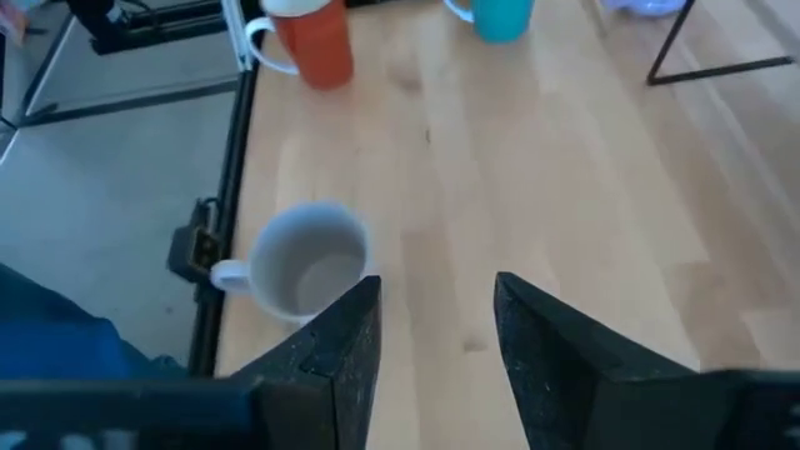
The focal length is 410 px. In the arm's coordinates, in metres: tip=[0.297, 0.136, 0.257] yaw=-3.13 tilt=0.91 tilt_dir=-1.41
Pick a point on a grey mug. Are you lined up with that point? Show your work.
Grey mug: at (308, 261)
Spot straight below the gripper: (476, 408)
Error right in the picture ≈ -0.150 m
Error up in the picture ≈ 0.133 m
Picture right, in the arm's axes = (cos(yaw), sin(yaw)) = (cos(-3.13), sin(-3.13)) = (-1.000, -0.012)
Picture up, in the arm's axes = (-sin(yaw), cos(yaw)) = (0.012, -1.000)
Move = error right · picture right + error up · picture up = -0.150 · (-1.000, -0.012) + 0.133 · (0.012, -1.000) = (0.152, -0.131) m
Goal = tip + move = (0.297, 0.136) + (0.152, -0.131) = (0.449, 0.005) m
Distance to move = √(0.152² + (-0.131)²) = 0.201 m
Lined up (within 0.02 m)? 0.201 ≥ 0.02, so no
